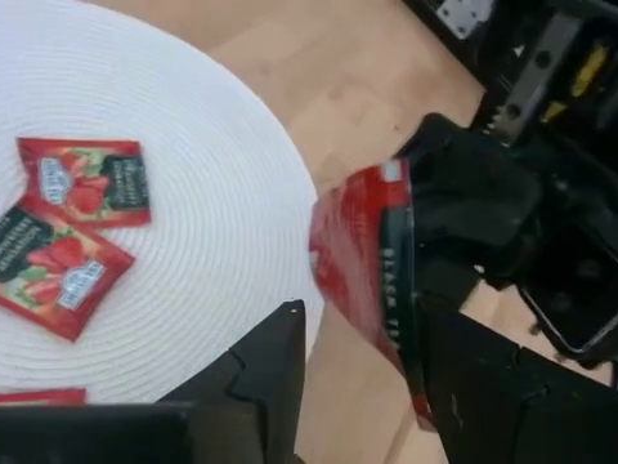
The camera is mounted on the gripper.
To align with the stationary gripper, must the dark label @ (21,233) move right? Answer yes or no. yes
gripper stays still: does the red tea sachet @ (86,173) need to go right to line up with it? Answer yes or no. yes
Say the robot moves its gripper 8 cm forward in the direction it's pointing. Would the fingertips end up short of where they'd be level with the dark label? Answer yes or no. yes
